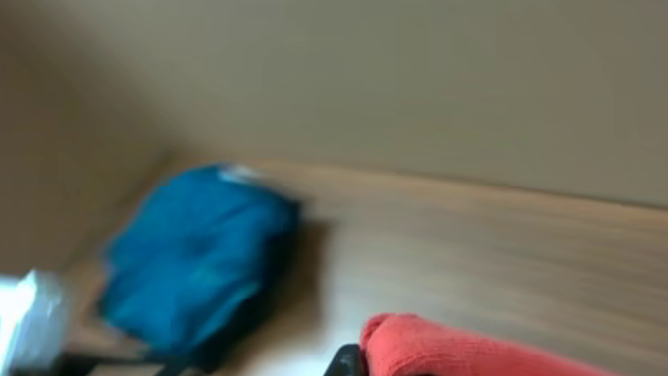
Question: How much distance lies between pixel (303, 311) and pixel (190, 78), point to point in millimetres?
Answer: Close to 427 mm.

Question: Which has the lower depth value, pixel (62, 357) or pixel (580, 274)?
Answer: Going with pixel (62, 357).

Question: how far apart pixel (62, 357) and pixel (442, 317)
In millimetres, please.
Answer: My estimate is 392 mm.

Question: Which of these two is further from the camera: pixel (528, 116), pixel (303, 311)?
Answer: Pixel (303, 311), I'd say.

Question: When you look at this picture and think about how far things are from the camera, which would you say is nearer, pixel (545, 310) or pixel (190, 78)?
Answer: Pixel (545, 310) is closer.

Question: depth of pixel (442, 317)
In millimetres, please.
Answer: The camera is 641 mm from pixel (442, 317).

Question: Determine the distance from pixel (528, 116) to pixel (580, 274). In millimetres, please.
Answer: The distance is about 180 mm.

